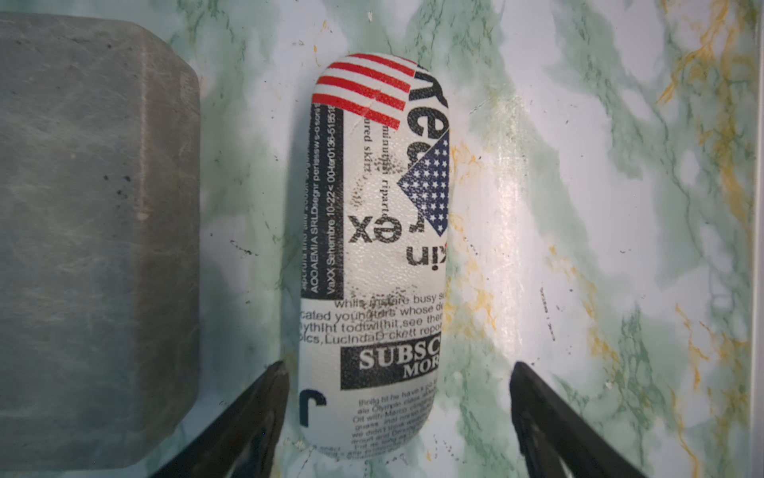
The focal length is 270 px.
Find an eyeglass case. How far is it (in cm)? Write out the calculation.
Position in the image: (371, 256)
Opposite edges: (302, 253), (446, 260)
Size in the image = sqrt((446 - 302)^2 + (260 - 253)^2) = 144 px
Actual size: about 5.8 cm
Distance from the camera = focal length * actual size / size in the image = 270 * 5.8 / 144 = 10.9 cm
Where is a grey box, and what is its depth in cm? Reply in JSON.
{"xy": [91, 232], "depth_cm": 10.0}
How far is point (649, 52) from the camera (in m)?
0.145
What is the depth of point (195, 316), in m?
0.131
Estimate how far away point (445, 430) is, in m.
0.143
